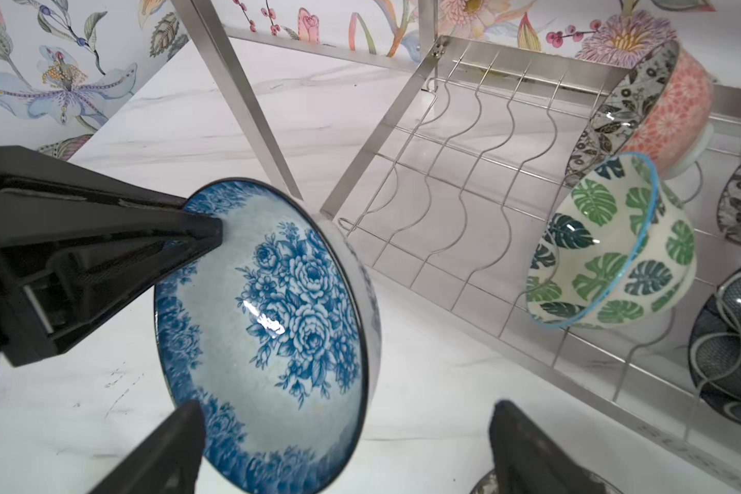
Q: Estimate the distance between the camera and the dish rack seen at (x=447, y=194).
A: 0.381 m
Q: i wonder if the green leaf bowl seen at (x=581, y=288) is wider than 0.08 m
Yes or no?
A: Yes
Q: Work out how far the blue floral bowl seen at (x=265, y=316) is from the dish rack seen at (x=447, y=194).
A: 0.261 m
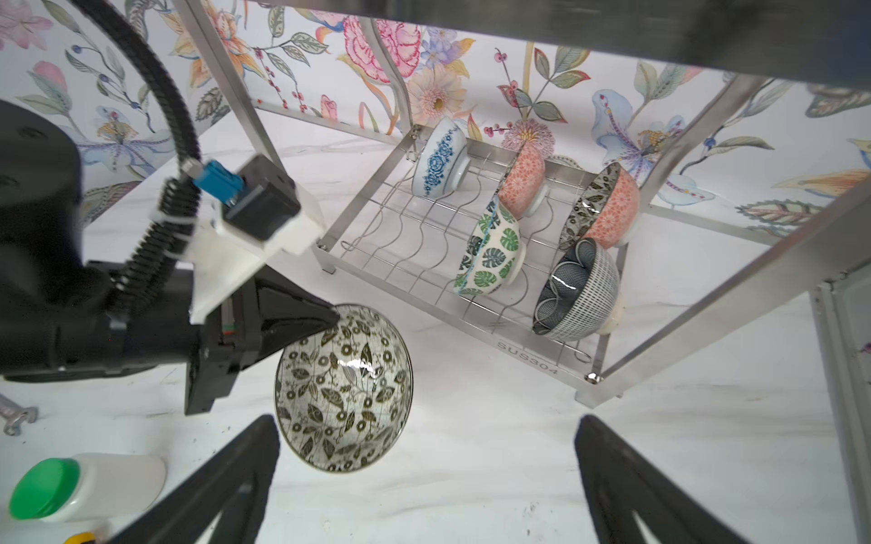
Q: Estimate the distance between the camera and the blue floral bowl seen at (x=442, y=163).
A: 0.415 m
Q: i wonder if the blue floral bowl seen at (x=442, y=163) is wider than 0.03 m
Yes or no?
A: Yes
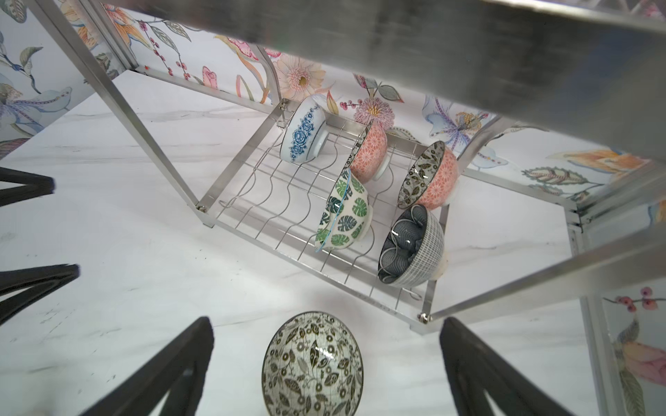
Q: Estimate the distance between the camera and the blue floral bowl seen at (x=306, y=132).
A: 0.376 m
